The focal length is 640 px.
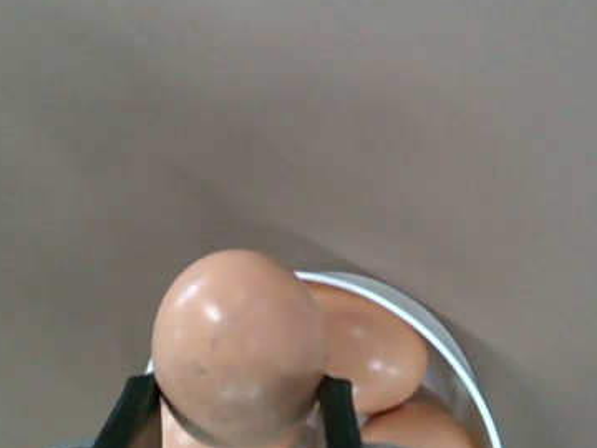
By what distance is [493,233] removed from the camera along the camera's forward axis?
21.5 cm

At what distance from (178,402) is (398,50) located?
0.435 feet

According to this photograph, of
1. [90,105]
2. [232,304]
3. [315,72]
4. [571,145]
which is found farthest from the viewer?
[90,105]

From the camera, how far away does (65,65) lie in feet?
0.855

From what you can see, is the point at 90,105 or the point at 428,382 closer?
the point at 428,382

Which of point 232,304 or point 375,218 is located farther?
point 375,218

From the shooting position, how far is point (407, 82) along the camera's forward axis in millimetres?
215

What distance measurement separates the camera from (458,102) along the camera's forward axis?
0.690ft

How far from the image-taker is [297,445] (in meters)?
0.225

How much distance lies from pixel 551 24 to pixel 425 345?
4.25 inches

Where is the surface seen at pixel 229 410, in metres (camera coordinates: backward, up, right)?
(-0.148, -0.042, -0.016)

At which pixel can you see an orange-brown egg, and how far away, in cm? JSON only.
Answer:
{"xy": [239, 347], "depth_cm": 14.7}

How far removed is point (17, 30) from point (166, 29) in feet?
0.243

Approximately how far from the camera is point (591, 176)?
7.91 inches

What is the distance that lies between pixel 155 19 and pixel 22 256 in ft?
0.410

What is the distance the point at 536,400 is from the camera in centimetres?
22.0

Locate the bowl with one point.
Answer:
(455, 365)

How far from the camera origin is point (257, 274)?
156 mm

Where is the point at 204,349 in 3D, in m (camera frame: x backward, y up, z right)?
(-0.147, -0.028, -0.021)
